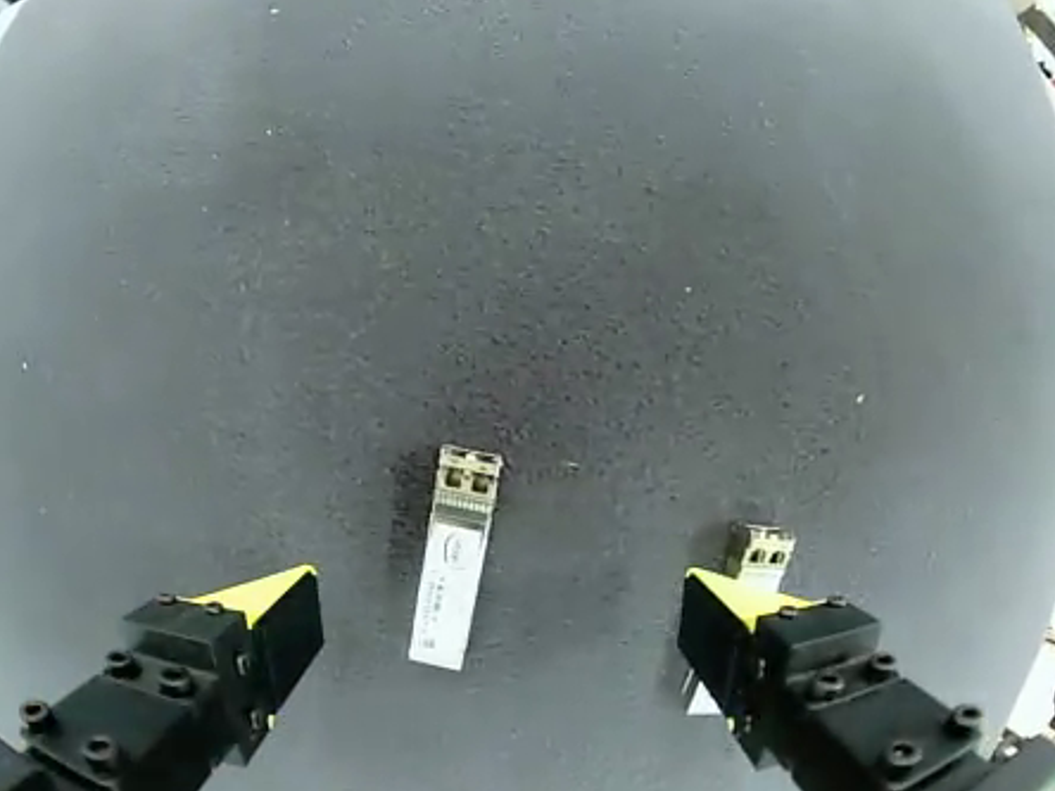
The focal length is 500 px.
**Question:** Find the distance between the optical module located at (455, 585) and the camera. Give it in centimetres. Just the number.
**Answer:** 11.4

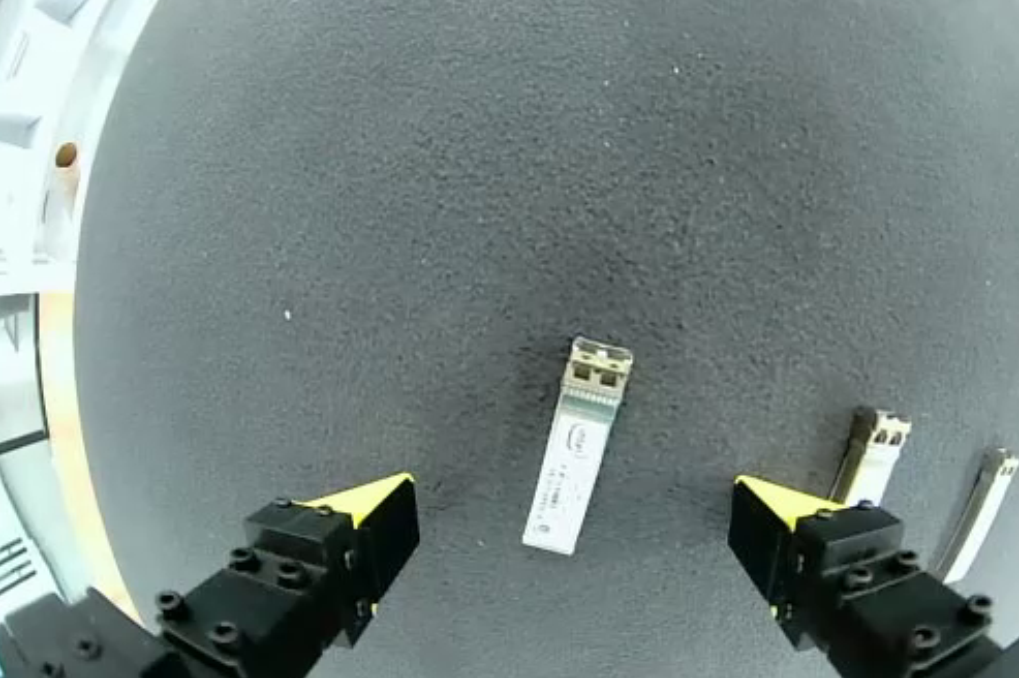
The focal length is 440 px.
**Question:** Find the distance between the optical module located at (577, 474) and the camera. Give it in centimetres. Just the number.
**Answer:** 10.3

